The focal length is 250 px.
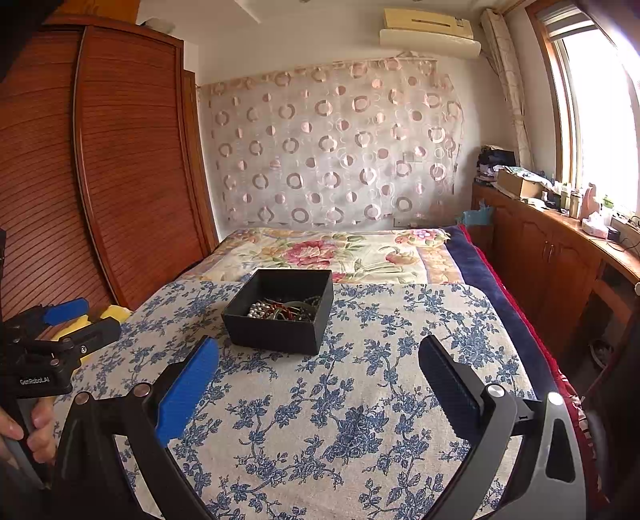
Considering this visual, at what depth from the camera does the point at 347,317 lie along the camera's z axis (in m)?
0.368

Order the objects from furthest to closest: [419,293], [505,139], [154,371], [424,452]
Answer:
1. [505,139]
2. [419,293]
3. [154,371]
4. [424,452]

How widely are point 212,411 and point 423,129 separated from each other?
2210 mm

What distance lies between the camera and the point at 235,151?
2.023m

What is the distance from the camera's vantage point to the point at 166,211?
1.078 metres

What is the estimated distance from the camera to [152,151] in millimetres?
912

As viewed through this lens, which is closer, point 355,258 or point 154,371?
point 154,371

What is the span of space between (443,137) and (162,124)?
2.042m

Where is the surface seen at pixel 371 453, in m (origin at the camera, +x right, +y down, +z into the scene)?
(0.049, 0.171, 0.179)

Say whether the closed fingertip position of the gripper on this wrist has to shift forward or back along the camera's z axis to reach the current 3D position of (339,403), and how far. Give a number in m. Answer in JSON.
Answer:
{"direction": "forward", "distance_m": 0.108}

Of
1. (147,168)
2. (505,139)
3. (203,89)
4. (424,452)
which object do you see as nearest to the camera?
(424,452)

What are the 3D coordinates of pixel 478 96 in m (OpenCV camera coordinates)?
(1.415, -1.533, 1.420)

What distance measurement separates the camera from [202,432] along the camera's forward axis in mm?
205

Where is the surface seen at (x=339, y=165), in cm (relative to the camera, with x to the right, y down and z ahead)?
(18.1, -89.7, 197.5)

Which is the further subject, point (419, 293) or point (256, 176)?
point (256, 176)

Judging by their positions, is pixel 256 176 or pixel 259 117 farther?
pixel 256 176

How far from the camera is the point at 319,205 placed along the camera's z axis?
85.32 inches

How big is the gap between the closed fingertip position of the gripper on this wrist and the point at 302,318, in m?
0.222

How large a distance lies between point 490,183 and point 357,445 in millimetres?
2138

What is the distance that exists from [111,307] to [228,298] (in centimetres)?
49.9

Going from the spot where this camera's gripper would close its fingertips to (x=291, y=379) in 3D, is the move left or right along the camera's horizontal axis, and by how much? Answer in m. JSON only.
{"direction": "left", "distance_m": 0.034}

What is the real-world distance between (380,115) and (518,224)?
1.362 meters

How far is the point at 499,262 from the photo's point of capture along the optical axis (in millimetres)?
1478

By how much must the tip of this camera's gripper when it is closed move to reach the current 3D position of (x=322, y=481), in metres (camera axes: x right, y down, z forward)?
(0.002, 0.150, 0.030)

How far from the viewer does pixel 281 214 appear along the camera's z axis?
2256mm

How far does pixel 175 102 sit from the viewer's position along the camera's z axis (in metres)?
0.981

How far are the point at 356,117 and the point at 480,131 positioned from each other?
1134 mm
